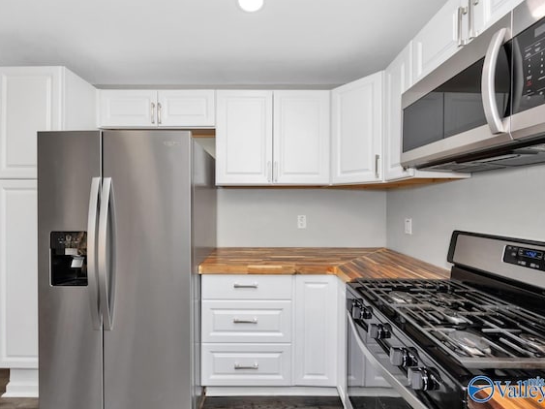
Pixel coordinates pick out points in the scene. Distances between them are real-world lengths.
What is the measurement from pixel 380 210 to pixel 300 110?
1.14 meters

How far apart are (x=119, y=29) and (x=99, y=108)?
0.72 m

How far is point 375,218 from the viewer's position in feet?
9.23

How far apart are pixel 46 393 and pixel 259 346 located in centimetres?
122

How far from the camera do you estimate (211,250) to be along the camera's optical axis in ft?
7.97

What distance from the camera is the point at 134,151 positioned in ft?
5.53

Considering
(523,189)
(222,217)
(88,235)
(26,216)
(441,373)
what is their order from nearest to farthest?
(441,373), (523,189), (88,235), (26,216), (222,217)

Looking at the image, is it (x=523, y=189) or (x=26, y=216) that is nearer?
(x=523, y=189)

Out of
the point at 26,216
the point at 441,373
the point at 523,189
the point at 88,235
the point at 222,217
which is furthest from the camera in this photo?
the point at 222,217

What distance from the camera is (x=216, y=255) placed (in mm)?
2335

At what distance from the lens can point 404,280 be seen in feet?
5.35

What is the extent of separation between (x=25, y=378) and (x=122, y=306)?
3.50 ft

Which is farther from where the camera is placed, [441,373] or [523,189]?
[523,189]

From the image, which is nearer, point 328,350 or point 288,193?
point 328,350

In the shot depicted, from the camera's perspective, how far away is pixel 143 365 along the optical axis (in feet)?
5.61

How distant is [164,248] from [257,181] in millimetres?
931

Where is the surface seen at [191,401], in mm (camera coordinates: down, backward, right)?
(1094, -1751, -453)

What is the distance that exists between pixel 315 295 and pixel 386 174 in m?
0.87

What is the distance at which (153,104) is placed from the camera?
2398 mm

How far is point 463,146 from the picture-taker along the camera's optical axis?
1.10 meters

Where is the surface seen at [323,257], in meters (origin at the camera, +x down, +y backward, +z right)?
(0.38, -2.33, 0.37)

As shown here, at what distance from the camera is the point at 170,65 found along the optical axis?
2329mm

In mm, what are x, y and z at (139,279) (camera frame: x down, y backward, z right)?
(407, -1698, -721)
